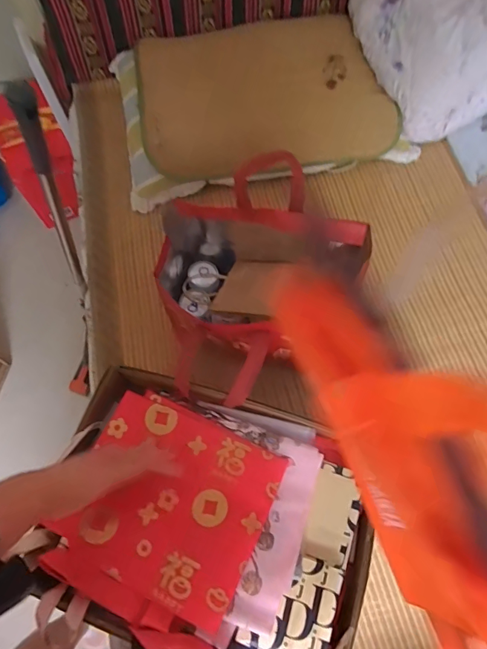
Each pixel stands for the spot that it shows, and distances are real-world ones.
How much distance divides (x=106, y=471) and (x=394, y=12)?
1135mm

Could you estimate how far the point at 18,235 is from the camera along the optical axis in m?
1.660

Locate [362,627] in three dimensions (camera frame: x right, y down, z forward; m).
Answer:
(0.193, 0.492, 0.713)

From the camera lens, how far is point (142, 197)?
103.8 cm

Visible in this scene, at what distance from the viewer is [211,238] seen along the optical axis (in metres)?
0.876

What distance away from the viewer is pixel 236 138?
1.033m

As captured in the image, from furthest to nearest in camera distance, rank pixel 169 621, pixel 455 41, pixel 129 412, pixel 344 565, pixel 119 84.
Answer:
pixel 119 84 > pixel 455 41 > pixel 129 412 > pixel 344 565 > pixel 169 621

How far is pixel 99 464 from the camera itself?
1.629ft

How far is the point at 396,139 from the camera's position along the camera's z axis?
106.9cm

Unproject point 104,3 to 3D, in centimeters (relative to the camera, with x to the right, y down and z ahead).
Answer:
(-33.5, -77.1, 105.7)

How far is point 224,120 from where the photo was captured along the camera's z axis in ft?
3.339

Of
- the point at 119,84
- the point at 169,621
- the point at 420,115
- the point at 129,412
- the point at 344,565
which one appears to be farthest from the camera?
the point at 119,84

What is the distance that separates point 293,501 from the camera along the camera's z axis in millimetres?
560

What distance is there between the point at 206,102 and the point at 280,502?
34.23 inches

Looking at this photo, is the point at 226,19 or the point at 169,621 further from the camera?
the point at 226,19

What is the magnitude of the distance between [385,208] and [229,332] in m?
0.607

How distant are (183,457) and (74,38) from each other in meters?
1.086

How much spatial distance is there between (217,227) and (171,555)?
57.9 cm

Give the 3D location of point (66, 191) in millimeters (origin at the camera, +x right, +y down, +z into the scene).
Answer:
(-634, -474, 1572)

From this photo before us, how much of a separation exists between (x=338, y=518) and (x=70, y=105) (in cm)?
122.7

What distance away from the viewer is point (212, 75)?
3.330ft

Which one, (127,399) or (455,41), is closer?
(127,399)
